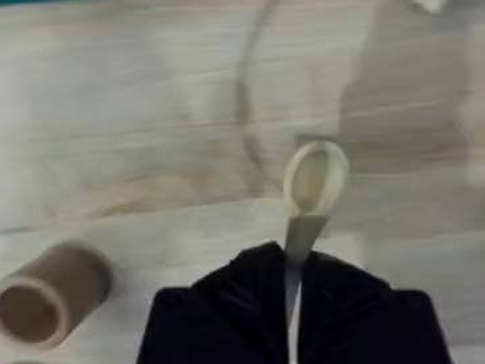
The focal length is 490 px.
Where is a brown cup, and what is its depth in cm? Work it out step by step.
Pixel: (60, 291)
Edges: (23, 267), (79, 324)
Apparent size = √((79 − 23)² + (324 − 267)²) = 80 px
Real size ≈ 5.3 cm
Distance = focal length × real size ÷ apparent size = 490 × 5.3 ÷ 80 = 32.5 cm
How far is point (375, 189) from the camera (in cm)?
34.4
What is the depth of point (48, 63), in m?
0.334
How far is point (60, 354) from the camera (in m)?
0.401
